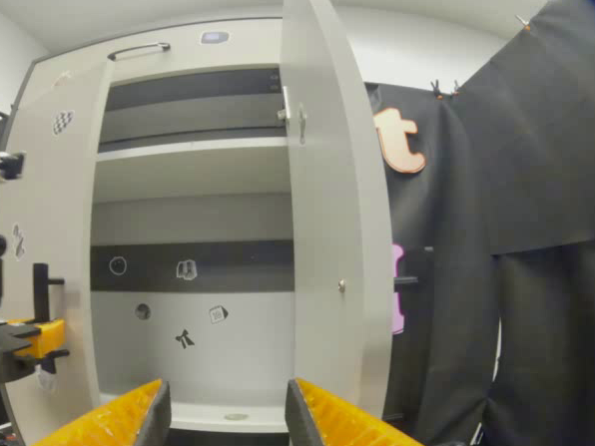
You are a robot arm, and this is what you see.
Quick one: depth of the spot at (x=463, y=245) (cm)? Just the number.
44.7
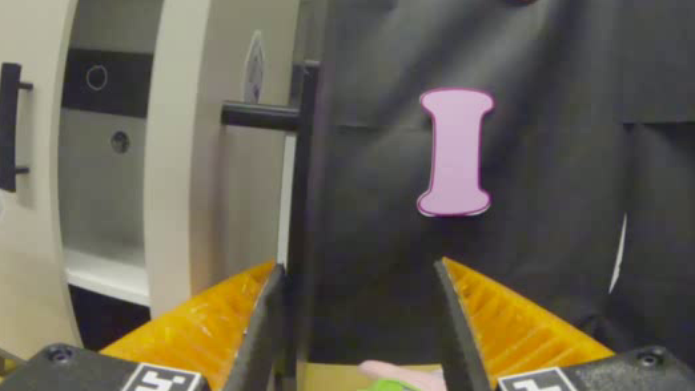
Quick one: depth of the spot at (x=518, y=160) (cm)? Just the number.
41.6
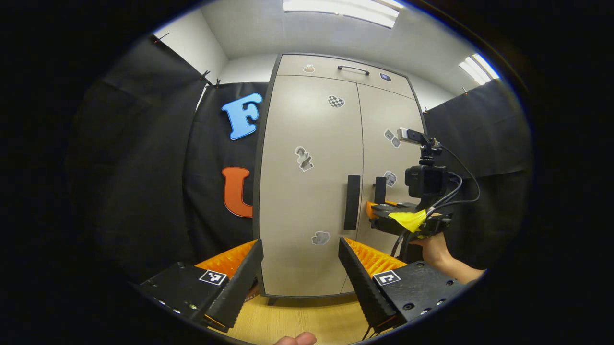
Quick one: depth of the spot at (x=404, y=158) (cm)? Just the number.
37.7
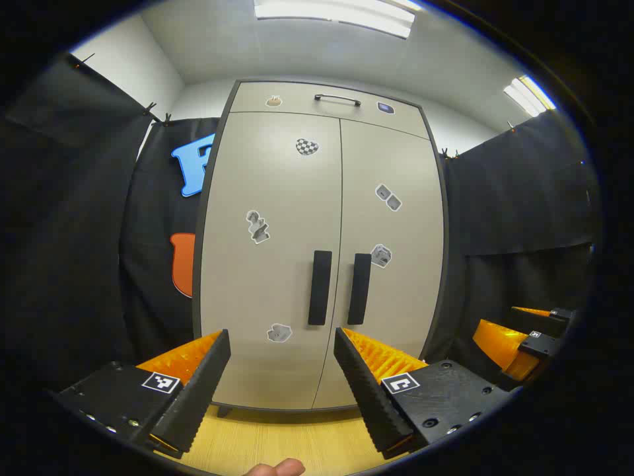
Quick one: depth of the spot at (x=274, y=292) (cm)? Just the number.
35.4
